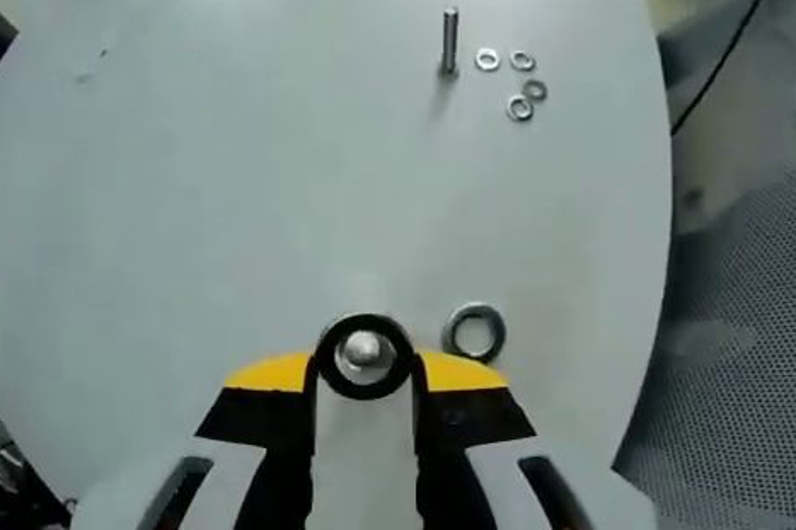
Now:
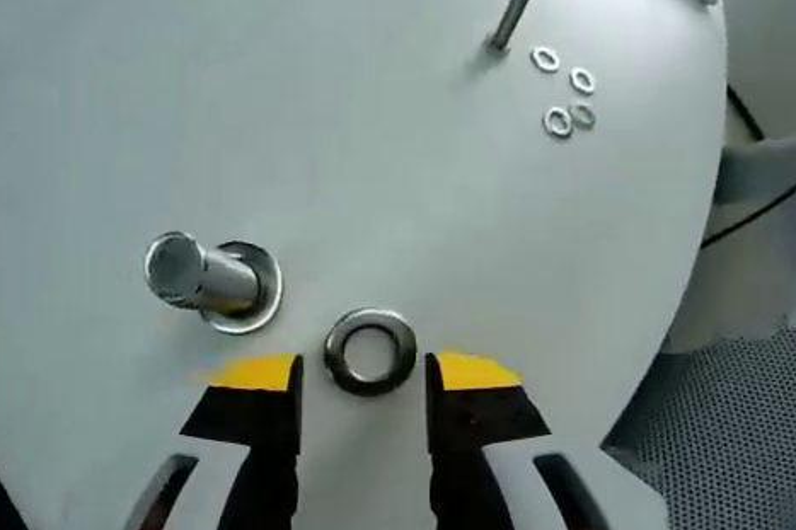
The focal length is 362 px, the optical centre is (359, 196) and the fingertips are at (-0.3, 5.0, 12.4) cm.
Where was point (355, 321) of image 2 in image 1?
[458, 314]
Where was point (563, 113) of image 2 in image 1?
[520, 98]
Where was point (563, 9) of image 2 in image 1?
[479, 1]
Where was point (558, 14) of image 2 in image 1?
[479, 13]
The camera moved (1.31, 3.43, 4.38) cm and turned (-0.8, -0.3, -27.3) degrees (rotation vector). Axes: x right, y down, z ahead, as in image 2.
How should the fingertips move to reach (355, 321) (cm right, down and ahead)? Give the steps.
Same point in image 1: (458, 314)
Lens distortion: too large to triangulate
Depth ≈ 13.6 cm
Right of the camera ≈ -0.2 cm
Down from the camera ≈ 4.9 cm
From the fingertips = (right, down, depth) - fingertips = (-0.2, 4.9, 13.6) - (-0.3, 5.0, 12.4) = (0.1, -0.1, 1.2) cm
Would closing now pinch that exact spot? maybe
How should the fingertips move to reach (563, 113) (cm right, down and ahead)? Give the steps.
Same point in image 1: (520, 98)
Lens distortion: too large to triangulate
Depth ≈ 17.6 cm
Right of the camera ≈ 11.4 cm
Down from the camera ≈ -4.7 cm
From the fingertips = (right, down, depth) - fingertips = (11.4, -4.7, 17.6) - (-0.3, 5.0, 12.4) = (11.7, -9.7, 5.2) cm
Would closing now pinch that exact spot? no
